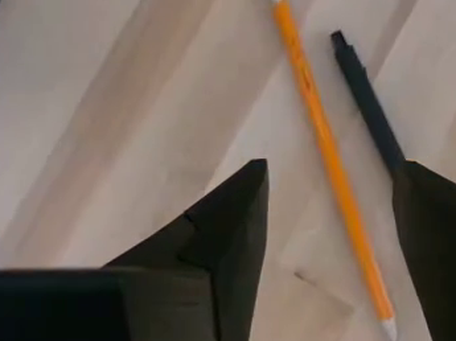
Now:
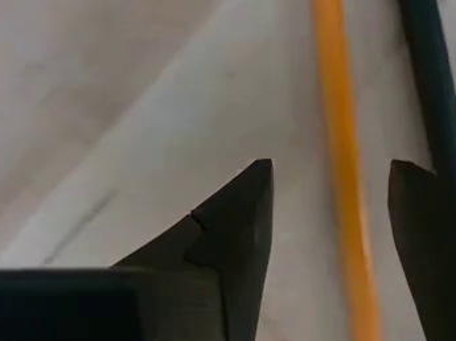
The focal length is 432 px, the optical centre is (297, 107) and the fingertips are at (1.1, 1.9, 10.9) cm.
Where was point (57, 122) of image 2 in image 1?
[176, 190]
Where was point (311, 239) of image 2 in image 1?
[327, 229]
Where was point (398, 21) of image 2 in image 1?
[351, 96]
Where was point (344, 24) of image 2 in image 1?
[322, 105]
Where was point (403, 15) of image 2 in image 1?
[353, 92]
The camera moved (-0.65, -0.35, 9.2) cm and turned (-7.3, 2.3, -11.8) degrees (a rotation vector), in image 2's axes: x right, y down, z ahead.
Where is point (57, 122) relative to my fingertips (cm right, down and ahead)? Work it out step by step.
In image 1: (176, 190)
Lens distortion: small
With the camera's turn undone = (176, 190) rotated by (7.3, -2.3, 11.8) degrees = (150, 107)
Parallax in x = 150 − 57 = 93 px
Pixels from centre = 150 − 297 = -147 px
Depth = (focal length × move right − pixels from centre × move ahead) / parallax = (432 × (-0.65) − (-147) × 9.2) / 93 = (-280.8 − (-1352.4)) / 93 = 1071.6 / 93 = 11.5 cm
Right of the camera = (x − centre x) × depth / focal length = (57 − 297) × 11.5 / 432 = -6.4 cm
Down from the camera = (y − centre y) × depth / focal length = (122 − 107) × 11.5 / 432 = 0.4 cm
Offset = (right, down, depth) − fingertips = (-6.4, 0.4, 11.5) − (1.1, 1.9, 10.9) = (-7.5, -1.5, 0.6) cm
Would the fingertips close on that exact spot? no
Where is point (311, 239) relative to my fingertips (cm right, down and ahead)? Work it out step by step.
In image 1: (327, 229)
Lens distortion: small
With the camera's turn undone = (327, 229) rotated by (7.3, -2.3, 11.8) degrees = (290, 173)
Parallax in y = 173 − 239 = -66 px
Pixels from centre = 173 − 107 = 66 px
Depth = (focal length × move down − pixels from centre × move ahead) / parallax = (432 × (-0.35) − 66 × 9.2) / (-66) = (-151.2 − 607.2) / (-66) = -758.4 / (-66) = 11.5 cm
Right of the camera = (x − centre x) × depth / focal length = (311 − 297) × 11.5 / 432 = 0.4 cm
Down from the camera = (y − centre y) × depth / focal length = (239 − 107) × 11.5 / 432 = 3.5 cm
Offset = (right, down, depth) − fingertips = (0.4, 3.5, 11.5) − (1.1, 1.9, 10.9) = (-0.7, 1.6, 0.6) cm
Would the fingertips close on that exact spot? maybe
